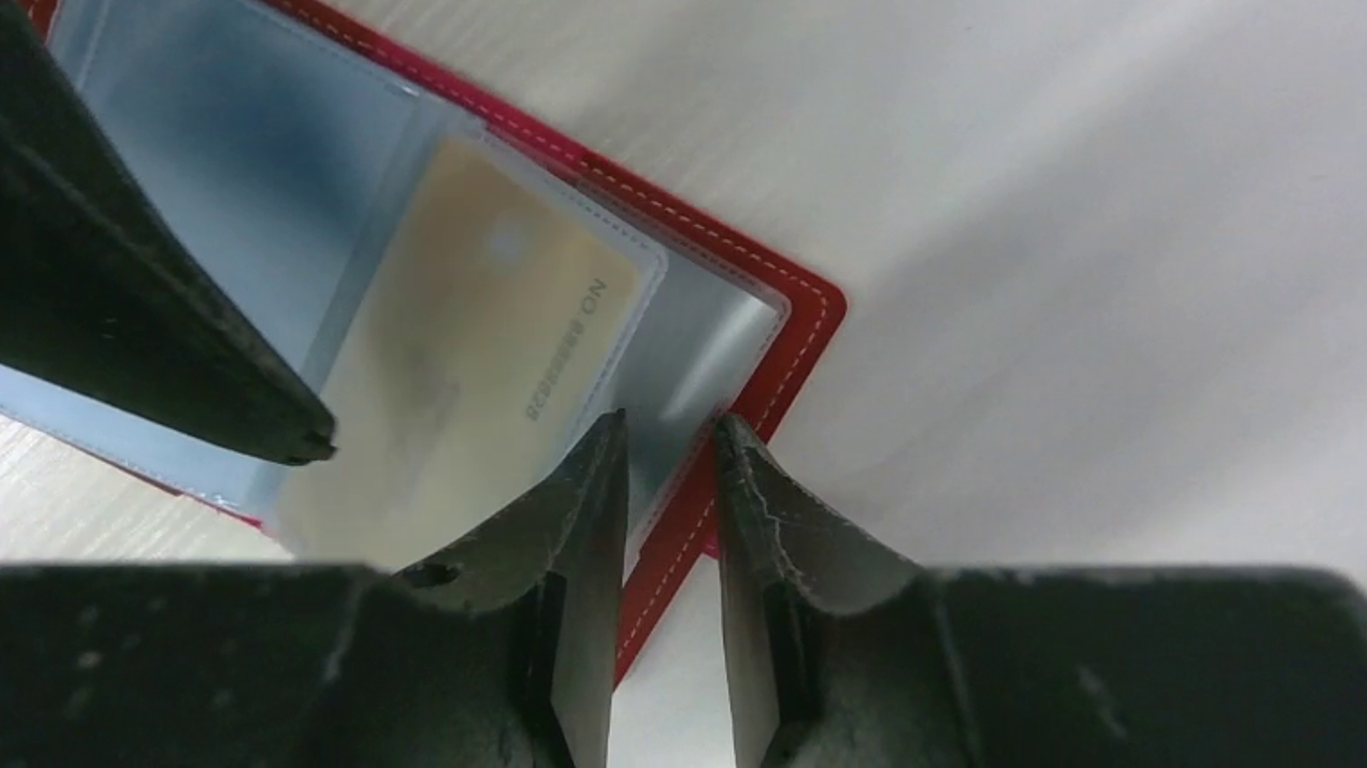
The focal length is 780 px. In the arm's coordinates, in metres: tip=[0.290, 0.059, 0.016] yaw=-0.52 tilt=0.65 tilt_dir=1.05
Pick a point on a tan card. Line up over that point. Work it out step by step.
Tan card: at (502, 292)
Spot straight below the gripper: (667, 417)
Offset right in the image ≈ -0.030 m
Offset up in the image ≈ 0.027 m
Image right, in the arm's axes = (cos(yaw), sin(yaw)) = (cos(-0.52), sin(-0.52)) = (0.868, -0.497)
Image up, in the arm's axes = (-sin(yaw), cos(yaw)) = (0.497, 0.868)
Move = offset right * image right + offset up * image up = -0.030 * (0.868, -0.497) + 0.027 * (0.497, 0.868) = (-0.013, 0.038) m
Target = tip + move = (0.290, 0.059) + (-0.013, 0.038) = (0.277, 0.097) m
Length of the move = sqrt((-0.013)^2 + 0.038^2) = 0.040 m
Lined up already (within 0.02 m)? 0.040 >= 0.02, so no
